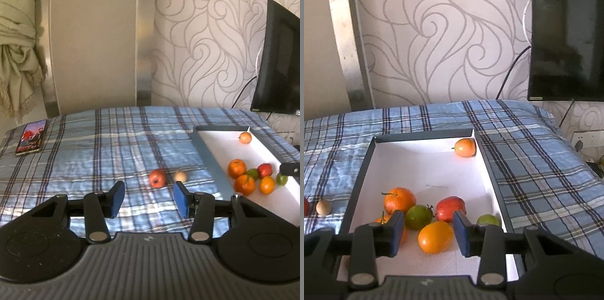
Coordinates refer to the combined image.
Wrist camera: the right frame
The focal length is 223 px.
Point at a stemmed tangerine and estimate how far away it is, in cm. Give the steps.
Location: (400, 200)
Opposite edges: (383, 202), (415, 198)
Size in pixels = sqrt((415 - 383)**2 + (202 - 198)**2) = 32 px
Physical size ~ 3.9 cm
Distance from the camera = focal length * physical size / size in pixels = 223 * 3.9 / 32 = 27.2 cm
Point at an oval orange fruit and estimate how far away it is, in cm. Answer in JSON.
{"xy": [434, 237], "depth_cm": 21.1}
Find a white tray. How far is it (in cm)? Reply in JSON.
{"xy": [424, 169], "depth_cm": 34.1}
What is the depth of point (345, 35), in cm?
45.8
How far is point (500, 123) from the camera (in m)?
0.439
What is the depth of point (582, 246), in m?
0.200
